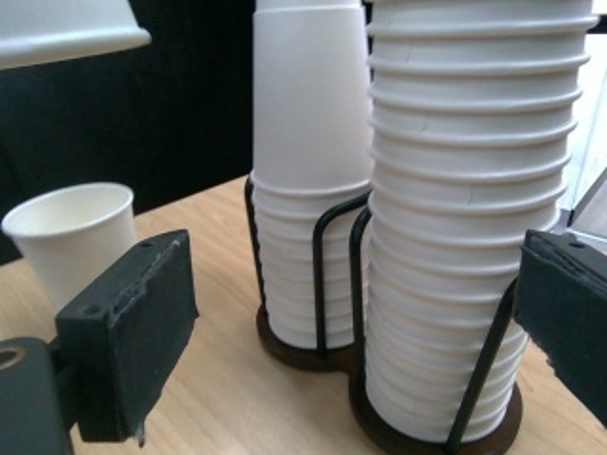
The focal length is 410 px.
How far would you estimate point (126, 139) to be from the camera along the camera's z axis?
3.989 feet

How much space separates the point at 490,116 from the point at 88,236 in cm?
26.2

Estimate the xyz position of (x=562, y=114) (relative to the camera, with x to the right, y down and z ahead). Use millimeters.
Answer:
(95, -42, 148)

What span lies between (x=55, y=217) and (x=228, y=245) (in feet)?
0.569

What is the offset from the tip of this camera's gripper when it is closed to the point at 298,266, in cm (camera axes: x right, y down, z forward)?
(-1.6, 1.8, 15.3)

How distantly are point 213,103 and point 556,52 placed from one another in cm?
131.8

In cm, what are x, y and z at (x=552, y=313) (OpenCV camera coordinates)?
(5.0, 1.7, 8.1)

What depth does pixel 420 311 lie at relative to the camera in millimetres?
189

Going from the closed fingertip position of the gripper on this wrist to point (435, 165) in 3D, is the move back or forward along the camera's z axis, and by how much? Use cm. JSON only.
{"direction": "forward", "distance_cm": 4.6}

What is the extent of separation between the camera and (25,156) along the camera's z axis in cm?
108.0

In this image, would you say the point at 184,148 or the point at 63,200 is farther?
the point at 184,148

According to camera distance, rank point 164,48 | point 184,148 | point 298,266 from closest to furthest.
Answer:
1. point 298,266
2. point 164,48
3. point 184,148

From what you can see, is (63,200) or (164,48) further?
(164,48)

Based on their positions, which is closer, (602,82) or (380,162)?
(380,162)

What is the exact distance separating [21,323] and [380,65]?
377 mm

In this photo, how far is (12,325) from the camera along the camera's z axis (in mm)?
368

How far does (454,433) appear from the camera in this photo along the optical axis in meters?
0.213

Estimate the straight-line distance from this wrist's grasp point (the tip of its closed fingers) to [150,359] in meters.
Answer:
0.057

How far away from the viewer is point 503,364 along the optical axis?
0.200 m

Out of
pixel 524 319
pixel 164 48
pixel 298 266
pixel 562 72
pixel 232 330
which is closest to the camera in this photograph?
pixel 524 319

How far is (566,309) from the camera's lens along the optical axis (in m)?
0.077

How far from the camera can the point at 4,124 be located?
1032mm

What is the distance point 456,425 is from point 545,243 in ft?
0.526

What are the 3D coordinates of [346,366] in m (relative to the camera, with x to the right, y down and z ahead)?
(0.030, 0.098, 0.288)

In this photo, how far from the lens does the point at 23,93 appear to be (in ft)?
3.385

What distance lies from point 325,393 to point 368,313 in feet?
0.276

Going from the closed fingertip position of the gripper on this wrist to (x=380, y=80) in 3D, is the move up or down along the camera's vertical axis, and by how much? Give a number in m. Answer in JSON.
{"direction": "up", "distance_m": 0.067}
